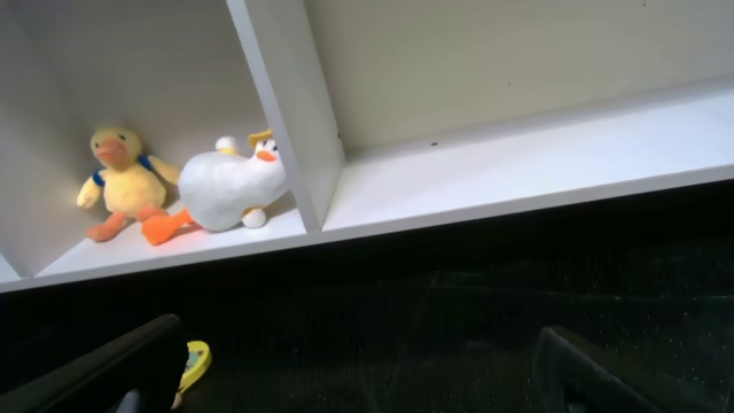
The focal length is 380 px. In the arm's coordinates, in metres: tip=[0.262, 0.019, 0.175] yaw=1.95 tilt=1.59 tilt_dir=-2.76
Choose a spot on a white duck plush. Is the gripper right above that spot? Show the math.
White duck plush: pixel (229, 182)
Spot straight below the gripper: below the picture
Error right in the picture ≈ -0.139 m
Error up in the picture ≈ 0.236 m
Picture right, in the arm's axes = (cos(yaw), sin(yaw)) = (cos(1.95), sin(1.95)) = (-0.370, 0.929)
Picture up, in the arm's axes = (-sin(yaw), cos(yaw)) = (-0.929, -0.370)
Move = error right × picture right + error up × picture up = -0.139 × (-0.370, 0.929) + 0.236 × (-0.929, -0.370) = (-0.168, -0.216) m
Target = tip + move = (0.262, 0.019) + (-0.168, -0.216) = (0.094, -0.197) m
Distance to move = √((-0.168)² + (-0.216)²) = 0.274 m
Lined up (within 0.02 m)? 0.274 ≥ 0.02, so no
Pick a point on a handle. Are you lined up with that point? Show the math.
Handle: pixel (196, 366)
Spot straight below the gripper: below the picture
Error right in the picture ≈ -0.193 m
Error up in the picture ≈ 0.147 m
Picture right, in the arm's axes = (cos(yaw), sin(yaw)) = (cos(1.95), sin(1.95)) = (-0.370, 0.929)
Picture up, in the arm's axes = (-sin(yaw), cos(yaw)) = (-0.929, -0.370)
Move = error right × picture right + error up × picture up = -0.193 × (-0.370, 0.929) + 0.147 × (-0.929, -0.370) = (-0.065, -0.234) m
Target = tip + move = (0.262, 0.019) + (-0.065, -0.234) = (0.197, -0.215) m
Distance to move = √((-0.065)² + (-0.234)²) = 0.243 m
Lined up (within 0.02 m)? 0.243 ≥ 0.02, so no
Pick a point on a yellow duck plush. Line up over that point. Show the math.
Yellow duck plush: pixel (120, 178)
Spot straight below the gripper: below the picture
Error right in the picture ≈ -0.303 m
Error up in the picture ≈ 0.319 m
Picture right, in the arm's axes = (cos(yaw), sin(yaw)) = (cos(1.95), sin(1.95)) = (-0.370, 0.929)
Picture up, in the arm's axes = (-sin(yaw), cos(yaw)) = (-0.929, -0.370)
Move = error right × picture right + error up × picture up = -0.303 × (-0.370, 0.929) + 0.319 × (-0.929, -0.370) = (-0.184, -0.400) m
Target = tip + move = (0.262, 0.019) + (-0.184, -0.400) = (0.078, -0.381) m
Distance to move = √((-0.184)² + (-0.400)²) = 0.440 m
Lined up already (within 0.02 m)? 0.440 ≥ 0.02, so no
